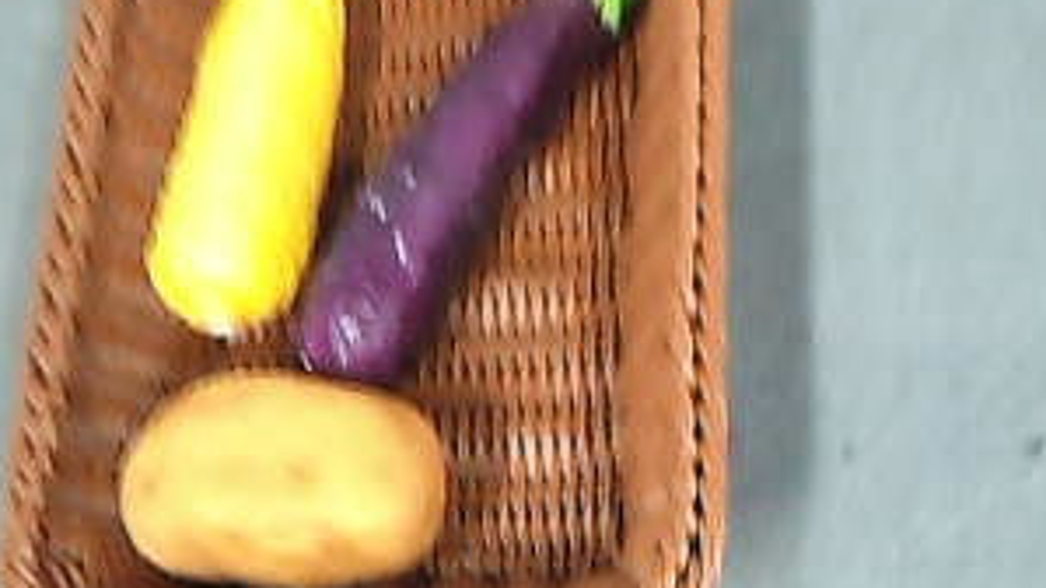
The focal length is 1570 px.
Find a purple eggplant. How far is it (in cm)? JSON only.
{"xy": [393, 260], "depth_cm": 43.3}
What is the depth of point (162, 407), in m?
0.460
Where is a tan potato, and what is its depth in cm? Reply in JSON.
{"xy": [292, 484], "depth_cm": 40.0}
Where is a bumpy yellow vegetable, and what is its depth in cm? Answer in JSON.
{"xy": [246, 173], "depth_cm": 44.9}
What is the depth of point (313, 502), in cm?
39.9
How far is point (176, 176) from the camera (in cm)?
45.3
